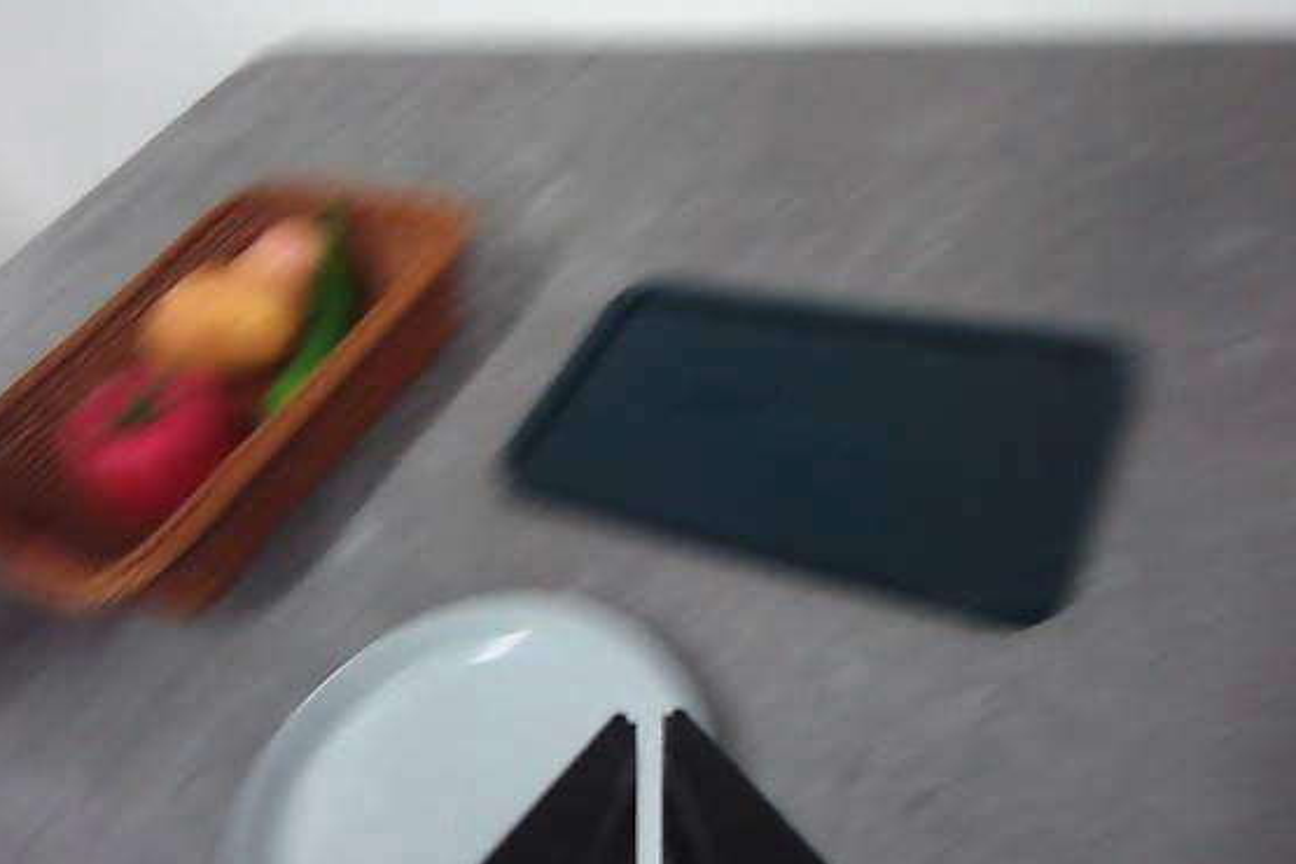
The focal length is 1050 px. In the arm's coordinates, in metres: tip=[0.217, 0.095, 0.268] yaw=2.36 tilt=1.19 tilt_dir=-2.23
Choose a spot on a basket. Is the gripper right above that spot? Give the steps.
Basket: at (290, 456)
Where the gripper would land: below the picture
Gap right in the picture ≈ -0.233 m
Gap up in the picture ≈ 0.313 m
Picture right, in the arm's axes = (cos(yaw), sin(yaw)) = (cos(2.36), sin(2.36)) = (-0.710, 0.704)
Picture up, in the arm's axes = (-sin(yaw), cos(yaw)) = (-0.704, -0.710)
Move = gap right × picture right + gap up × picture up = -0.233 × (-0.710, 0.704) + 0.313 × (-0.704, -0.710) = (-0.055, -0.386) m
New position = tip + move = (0.217, 0.095) + (-0.055, -0.386) = (0.162, -0.291) m
Distance to move = √((-0.055)² + (-0.386)²) = 0.390 m
Lined up (within 0.02 m)? 0.390 ≥ 0.02, so no
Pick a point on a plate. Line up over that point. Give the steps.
Plate: at (430, 802)
Where the gripper would land: below the picture
Gap right in the picture ≈ -0.154 m
Gap up in the picture ≈ 0.141 m
Picture right, in the arm's axes = (cos(yaw), sin(yaw)) = (cos(2.36), sin(2.36)) = (-0.710, 0.704)
Picture up, in the arm's axes = (-sin(yaw), cos(yaw)) = (-0.704, -0.710)
Move = gap right × picture right + gap up × picture up = -0.154 × (-0.710, 0.704) + 0.141 × (-0.704, -0.710) = (0.010, -0.209) m
New position = tip + move = (0.217, 0.095) + (0.010, -0.209) = (0.227, -0.114) m
Distance to move = √(0.010² + (-0.209)²) = 0.209 m
Already lined up (within 0.02 m)? 0.209 ≥ 0.02, so no
